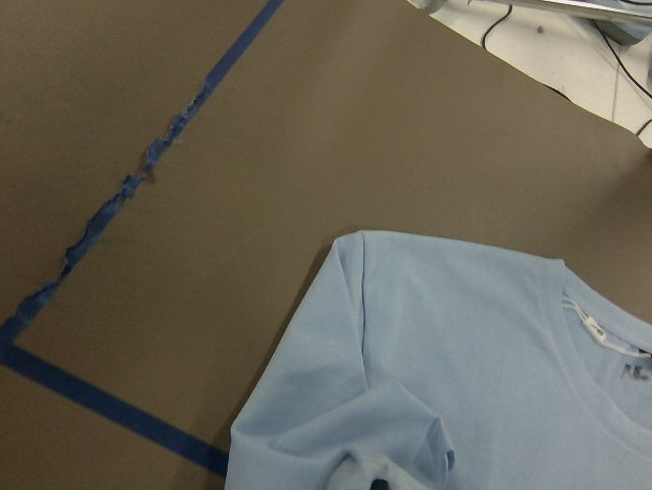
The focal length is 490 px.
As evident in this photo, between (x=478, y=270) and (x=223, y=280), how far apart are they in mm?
177

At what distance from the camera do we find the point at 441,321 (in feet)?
1.04

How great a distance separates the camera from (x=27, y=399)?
0.23 meters

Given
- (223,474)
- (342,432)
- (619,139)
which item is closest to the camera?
(223,474)

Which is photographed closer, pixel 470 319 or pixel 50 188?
pixel 50 188

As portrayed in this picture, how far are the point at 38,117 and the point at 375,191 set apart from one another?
215 mm

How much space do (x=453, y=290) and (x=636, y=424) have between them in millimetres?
156

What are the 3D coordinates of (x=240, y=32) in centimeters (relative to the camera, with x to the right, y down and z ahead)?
(-6.4, -15.9, 36.7)

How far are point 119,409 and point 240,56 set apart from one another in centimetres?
25.1

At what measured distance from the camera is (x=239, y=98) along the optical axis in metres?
0.34

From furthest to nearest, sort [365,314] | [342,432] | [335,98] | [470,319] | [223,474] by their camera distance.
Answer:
1. [335,98]
2. [470,319]
3. [365,314]
4. [342,432]
5. [223,474]

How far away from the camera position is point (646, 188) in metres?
0.44

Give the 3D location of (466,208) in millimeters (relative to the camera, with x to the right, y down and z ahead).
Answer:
(105, -27, 364)

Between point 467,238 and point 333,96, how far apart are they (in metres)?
0.15

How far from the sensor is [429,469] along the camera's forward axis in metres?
0.27

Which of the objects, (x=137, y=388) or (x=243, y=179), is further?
(x=243, y=179)

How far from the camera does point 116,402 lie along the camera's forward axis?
24.1 centimetres

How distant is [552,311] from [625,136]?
0.740 ft

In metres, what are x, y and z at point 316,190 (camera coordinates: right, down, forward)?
(-0.006, -0.036, 0.329)

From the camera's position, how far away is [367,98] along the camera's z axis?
38.0 centimetres

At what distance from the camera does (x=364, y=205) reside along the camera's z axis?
0.34 meters

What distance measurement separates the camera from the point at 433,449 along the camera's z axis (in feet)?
0.92

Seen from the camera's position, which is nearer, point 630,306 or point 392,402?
point 392,402
